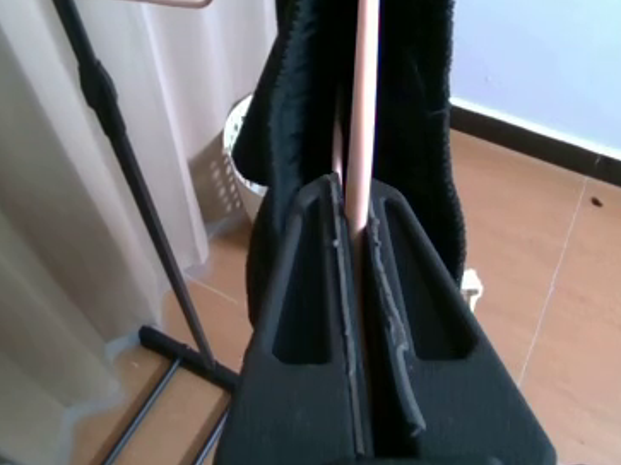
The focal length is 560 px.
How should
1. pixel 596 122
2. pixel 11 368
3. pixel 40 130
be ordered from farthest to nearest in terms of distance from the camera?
pixel 596 122, pixel 11 368, pixel 40 130

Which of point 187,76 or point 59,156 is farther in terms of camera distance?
point 187,76

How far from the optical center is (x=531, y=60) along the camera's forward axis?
4.799 ft

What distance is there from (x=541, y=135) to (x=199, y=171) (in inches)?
38.92

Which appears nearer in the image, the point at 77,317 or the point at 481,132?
the point at 77,317

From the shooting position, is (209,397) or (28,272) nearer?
(28,272)

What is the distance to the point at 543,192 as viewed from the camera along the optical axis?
1.58 metres

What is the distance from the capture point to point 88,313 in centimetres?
118.5

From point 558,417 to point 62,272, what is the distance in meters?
1.05

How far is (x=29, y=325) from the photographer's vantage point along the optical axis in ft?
3.25

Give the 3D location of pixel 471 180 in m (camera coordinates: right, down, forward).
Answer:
(0.470, -0.154, 1.634)

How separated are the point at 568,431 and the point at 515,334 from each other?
0.775 feet

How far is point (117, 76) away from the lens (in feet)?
3.02

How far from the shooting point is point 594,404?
1192 millimetres

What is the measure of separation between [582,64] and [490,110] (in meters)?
0.32

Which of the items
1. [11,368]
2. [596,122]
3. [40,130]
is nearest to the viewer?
[40,130]

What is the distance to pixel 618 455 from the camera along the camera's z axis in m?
1.12

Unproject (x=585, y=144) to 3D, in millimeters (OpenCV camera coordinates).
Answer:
(767, -247, 1547)

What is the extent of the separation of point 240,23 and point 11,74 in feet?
1.78

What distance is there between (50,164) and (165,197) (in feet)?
1.12

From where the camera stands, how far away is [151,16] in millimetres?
931

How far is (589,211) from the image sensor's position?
1.52 meters

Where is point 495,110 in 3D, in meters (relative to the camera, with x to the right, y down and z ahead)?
(0.549, -0.365, 1.653)
